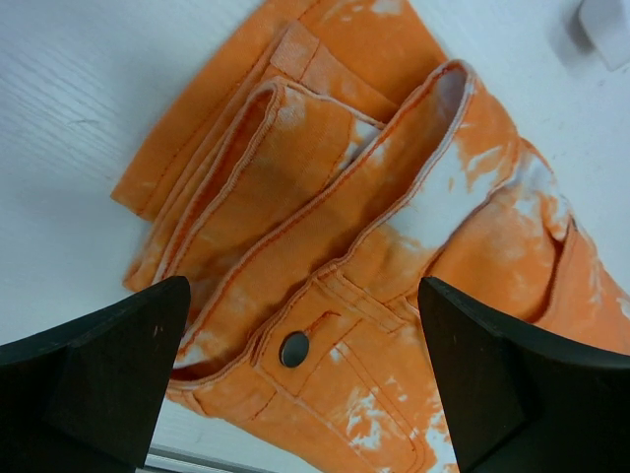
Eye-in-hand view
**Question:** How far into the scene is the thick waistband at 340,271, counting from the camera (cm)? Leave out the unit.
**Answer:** 17.4

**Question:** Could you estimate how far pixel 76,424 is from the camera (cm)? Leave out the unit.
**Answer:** 8.1

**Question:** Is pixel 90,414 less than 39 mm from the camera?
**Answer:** Nope

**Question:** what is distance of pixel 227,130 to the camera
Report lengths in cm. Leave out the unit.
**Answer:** 14.9

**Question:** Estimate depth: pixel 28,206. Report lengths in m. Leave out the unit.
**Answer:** 0.162

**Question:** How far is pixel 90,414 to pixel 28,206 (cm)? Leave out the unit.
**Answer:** 11.8

